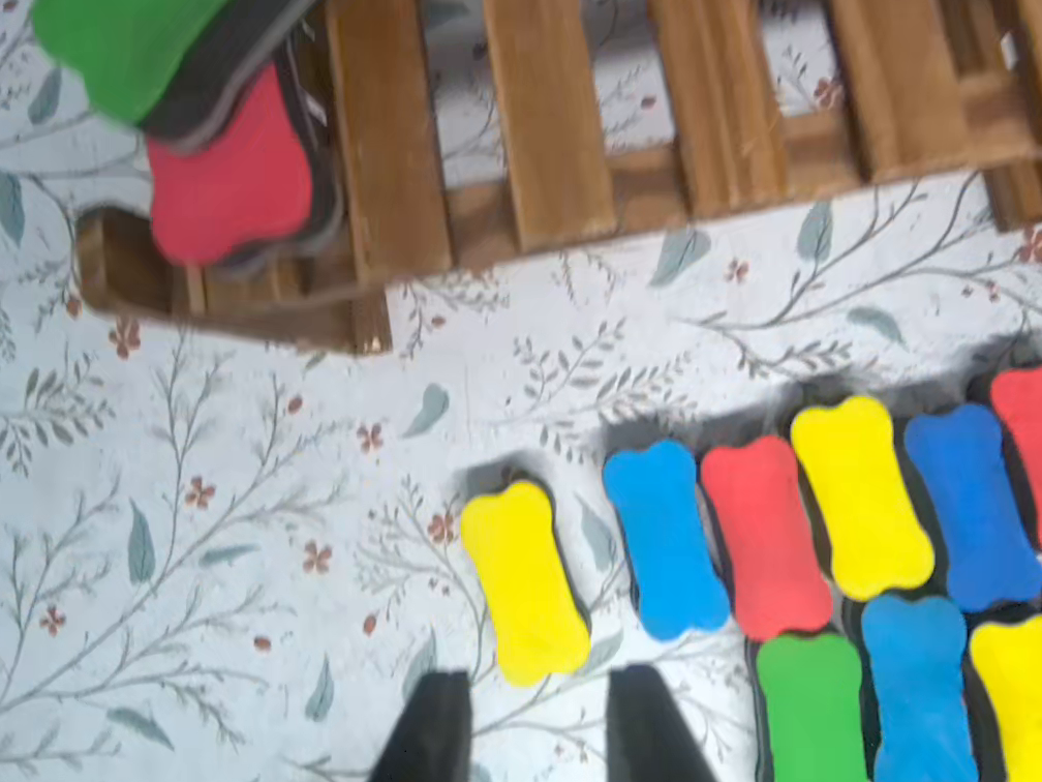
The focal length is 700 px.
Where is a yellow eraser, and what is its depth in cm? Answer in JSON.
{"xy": [504, 521], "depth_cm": 28.3}
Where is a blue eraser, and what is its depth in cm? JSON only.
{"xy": [649, 478], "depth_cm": 28.1}
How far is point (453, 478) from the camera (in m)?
0.308
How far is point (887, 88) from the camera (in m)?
0.158
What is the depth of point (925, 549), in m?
0.266
